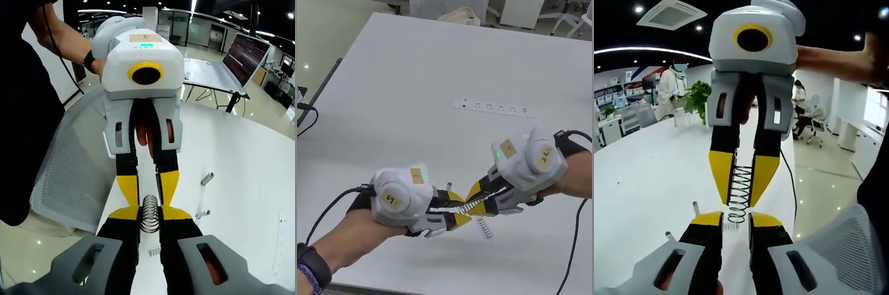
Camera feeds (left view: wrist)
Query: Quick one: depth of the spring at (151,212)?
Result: Roughly 10.9 cm from the viewpoint.
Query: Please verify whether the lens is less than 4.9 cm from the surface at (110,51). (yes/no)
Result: no
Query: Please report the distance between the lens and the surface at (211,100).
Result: Maybe 190.1 cm.
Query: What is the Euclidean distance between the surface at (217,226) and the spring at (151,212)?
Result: The distance is about 25.8 cm.
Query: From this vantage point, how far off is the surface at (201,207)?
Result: Maybe 28.2 cm.
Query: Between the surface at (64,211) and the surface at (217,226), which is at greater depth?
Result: That's the surface at (217,226).
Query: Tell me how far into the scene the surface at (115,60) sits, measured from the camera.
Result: 7.7 cm.
